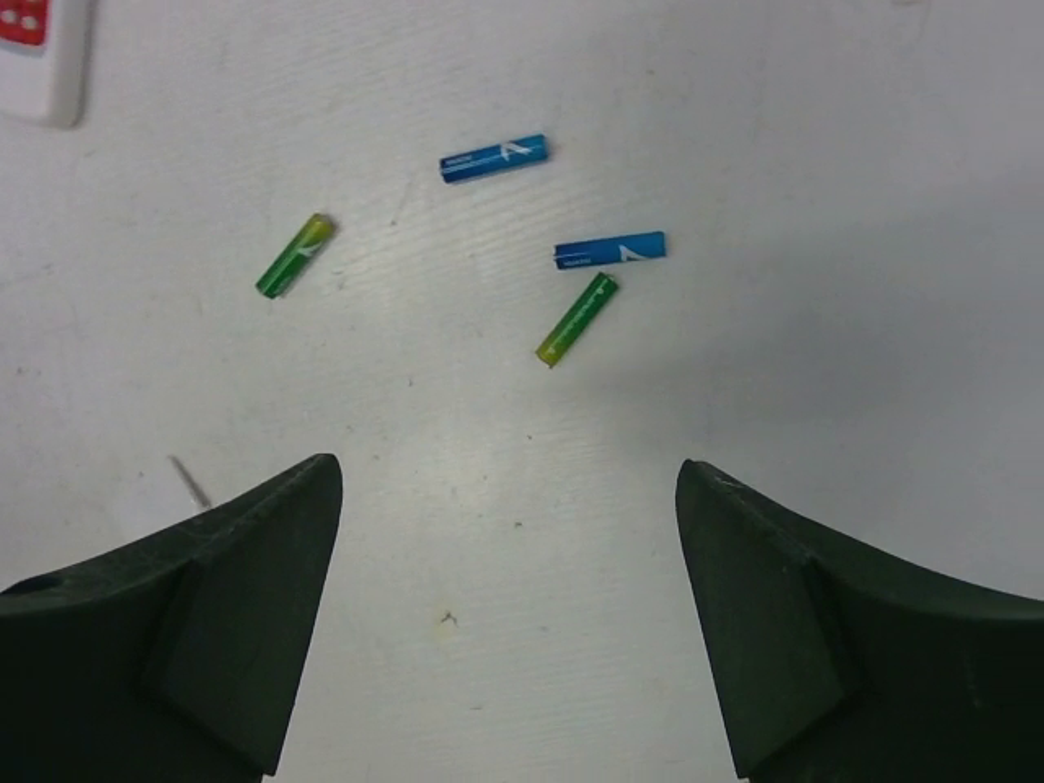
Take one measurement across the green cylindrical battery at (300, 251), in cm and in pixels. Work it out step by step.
Real size ≈ 4.4 cm
Endpoints: (265, 294), (328, 217)
Apparent size = √((328 - 265)² + (294 - 217)²) = 99 px
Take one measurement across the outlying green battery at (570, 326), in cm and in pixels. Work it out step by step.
Real size ≈ 4.3 cm
Endpoints: (544, 360), (610, 277)
Apparent size = √((610 - 544)² + (360 - 277)²) = 106 px
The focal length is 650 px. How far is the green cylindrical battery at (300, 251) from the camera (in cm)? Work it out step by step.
Depth = focal length × real size / apparent size = 650 × 4.4 / 99 = 28.9 cm
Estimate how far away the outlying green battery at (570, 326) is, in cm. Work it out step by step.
Depth = focal length × real size / apparent size = 650 × 4.3 / 106 = 26.4 cm
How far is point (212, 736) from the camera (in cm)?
8.7
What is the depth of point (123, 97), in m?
0.28
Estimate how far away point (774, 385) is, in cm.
26.0
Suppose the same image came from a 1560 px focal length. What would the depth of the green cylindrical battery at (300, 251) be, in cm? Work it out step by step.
Depth = focal length × real size / apparent size = 1560 × 4.4 / 99 = 69.3 cm
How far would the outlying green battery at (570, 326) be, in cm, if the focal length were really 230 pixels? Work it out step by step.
Depth = focal length × real size / apparent size = 230 × 4.3 / 106 = 9.3 cm
